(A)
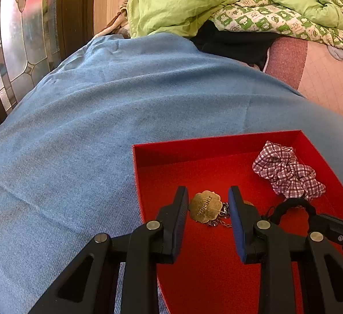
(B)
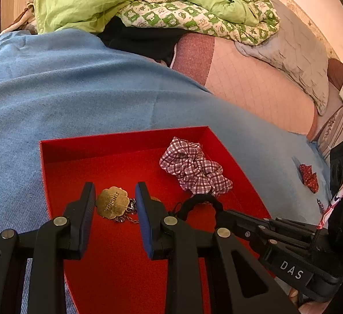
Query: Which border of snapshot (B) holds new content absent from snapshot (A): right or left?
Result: Right.
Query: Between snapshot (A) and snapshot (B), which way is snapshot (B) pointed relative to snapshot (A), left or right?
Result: Right.
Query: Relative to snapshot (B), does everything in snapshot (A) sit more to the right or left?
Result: Right.
